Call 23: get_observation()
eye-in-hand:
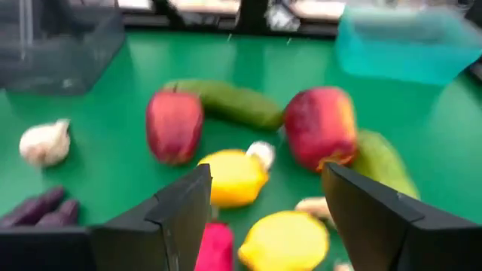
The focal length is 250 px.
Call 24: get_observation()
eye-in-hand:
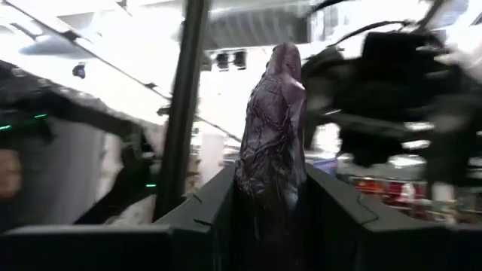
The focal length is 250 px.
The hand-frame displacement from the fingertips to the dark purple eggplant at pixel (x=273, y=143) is one millimetre right, twenty-three millimetres up and sixteen millimetres back.
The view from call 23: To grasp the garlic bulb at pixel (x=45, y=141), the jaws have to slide left.
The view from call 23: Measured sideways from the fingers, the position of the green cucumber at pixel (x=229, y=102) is twenty-four millimetres left.
